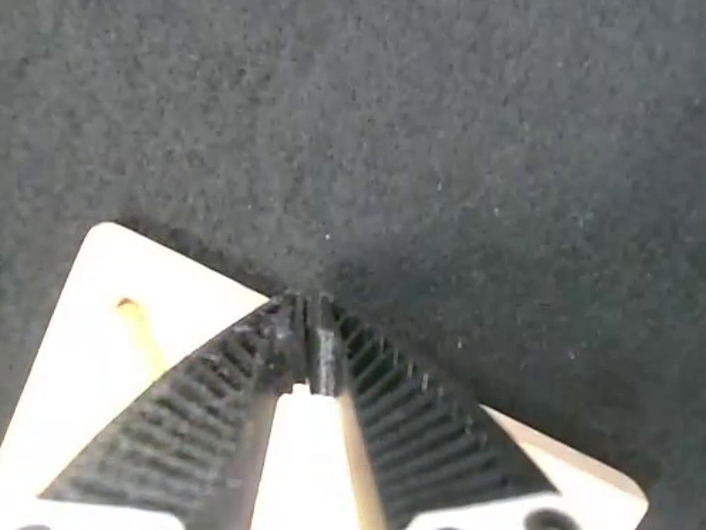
| the point at column 618, row 482 depth estimate | 12.7 centimeters |
| the point at column 0, row 71 depth | 12.3 centimeters |
| deeper object, the point at column 216, row 283 vs the point at column 379, row 360 | The point at column 216, row 283 |
| viewer distance to the point at column 306, row 90 | 12.2 centimeters |
